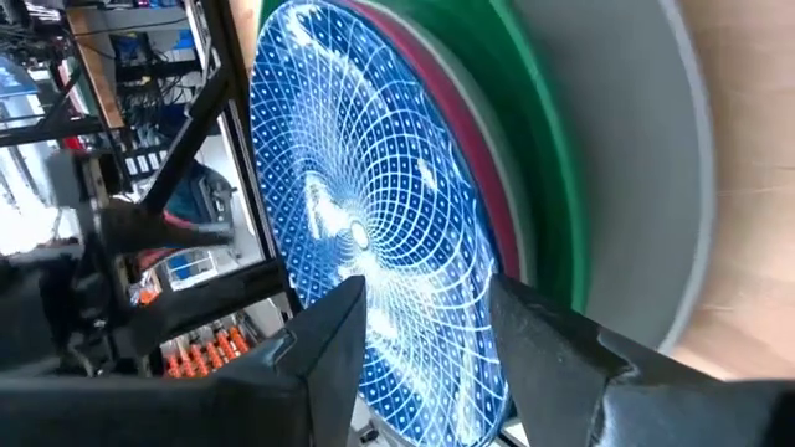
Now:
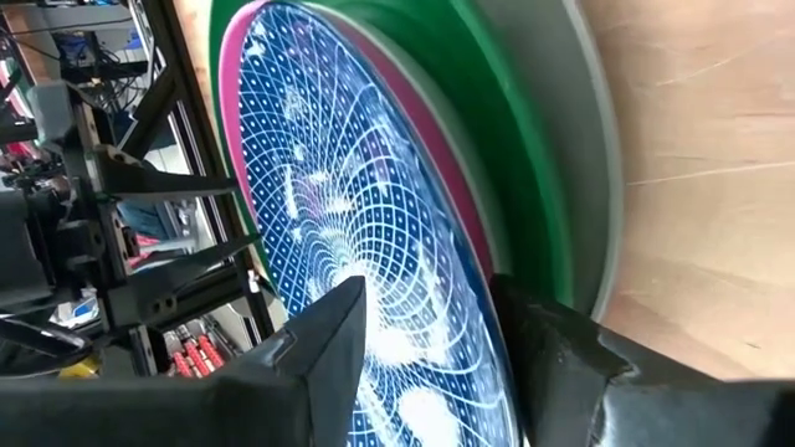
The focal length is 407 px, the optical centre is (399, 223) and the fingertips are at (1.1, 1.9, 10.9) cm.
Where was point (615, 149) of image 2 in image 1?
[706, 156]
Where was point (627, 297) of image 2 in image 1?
[709, 312]
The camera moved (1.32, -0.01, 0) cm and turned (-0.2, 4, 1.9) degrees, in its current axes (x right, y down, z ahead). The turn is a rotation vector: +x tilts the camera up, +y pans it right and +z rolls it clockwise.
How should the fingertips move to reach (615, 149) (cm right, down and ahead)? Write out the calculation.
In image 1: (706, 156)
Lens distortion: small
With the camera's turn undone = (706, 156) rotated by (0.2, -4, -1.9) degrees = (662, 149)
Disparity in x = 662 - 615 = 47 px
Pixels from centre = 662 - 399 = 263 px
Depth = (focal length * move right - pixels from centre * move ahead) / disparity = (407 * 1.32 - 263 * 0) / 47 = (537.24 - 0) / 47 = 537.24 / 47 = 11.4 cm
Right of the camera = (x - centre x) * depth / focal length = (615 - 399) * 11.4 / 407 = 6.1 cm
Down from the camera = (y - centre y) * depth / focal length = (149 - 223) * 11.4 / 407 = -2.1 cm
Offset = (right, down, depth) - fingertips = (6.1, -2.1, 11.4) - (1.1, 1.9, 10.9) = (5.0, -4.0, 0.5) cm
Is that point where the fingertips would close? no
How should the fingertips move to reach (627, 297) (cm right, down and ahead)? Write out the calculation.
In image 1: (709, 312)
Lens distortion: small
With the camera's turn undone = (709, 312) rotated by (0.2, -4, -1.9) degrees = (669, 297)
Disparity in x = 669 - 627 = 42 px
Pixels from centre = 669 - 399 = 270 px
Depth = (focal length * move right - pixels from centre * move ahead) / disparity = (407 * 1.32 - 270 * 0) / 42 = (537.24 - 0) / 42 = 537.24 / 42 = 12.8 cm
Right of the camera = (x - centre x) * depth / focal length = (627 - 399) * 12.8 / 407 = 7.2 cm
Down from the camera = (y - centre y) * depth / focal length = (297 - 223) * 12.8 / 407 = 2.3 cm
Offset = (right, down, depth) - fingertips = (7.2, 2.3, 12.8) - (1.1, 1.9, 10.9) = (6.1, 0.4, 1.9) cm
Is that point where the fingertips would close? no
